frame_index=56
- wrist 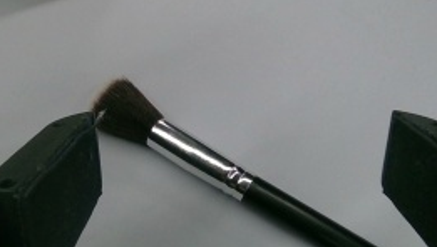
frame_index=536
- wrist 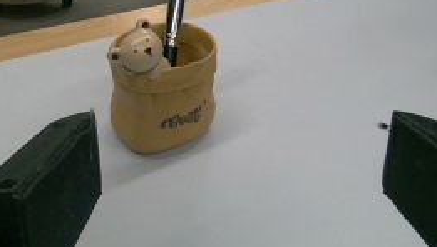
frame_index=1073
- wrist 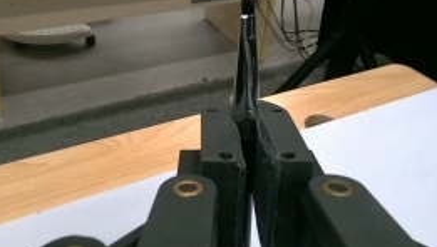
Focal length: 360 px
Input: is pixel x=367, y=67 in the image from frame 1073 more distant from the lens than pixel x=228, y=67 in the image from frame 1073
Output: no
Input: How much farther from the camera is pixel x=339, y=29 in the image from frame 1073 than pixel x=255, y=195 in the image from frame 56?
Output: 133.3 cm
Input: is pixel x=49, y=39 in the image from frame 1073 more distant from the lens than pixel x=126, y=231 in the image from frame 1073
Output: yes
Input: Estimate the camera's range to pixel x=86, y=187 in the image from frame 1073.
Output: 36.9 cm
